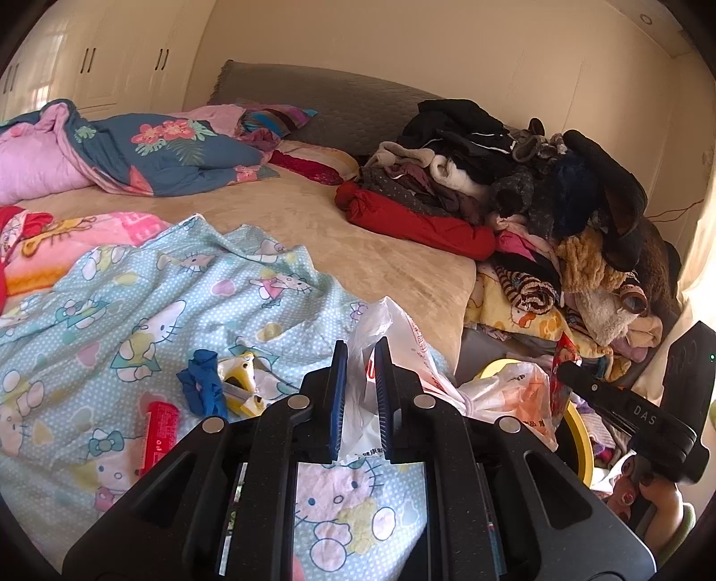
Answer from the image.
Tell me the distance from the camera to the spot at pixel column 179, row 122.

64.5 cm.

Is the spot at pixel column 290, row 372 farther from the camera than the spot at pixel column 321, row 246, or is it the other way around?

The spot at pixel column 321, row 246.

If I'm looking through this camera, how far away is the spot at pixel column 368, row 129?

131.5 cm.

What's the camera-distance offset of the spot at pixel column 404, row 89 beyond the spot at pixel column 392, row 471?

104.1 cm.

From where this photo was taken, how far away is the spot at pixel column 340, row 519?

17.0 cm.

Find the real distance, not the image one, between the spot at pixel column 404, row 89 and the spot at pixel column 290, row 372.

159.4 cm.

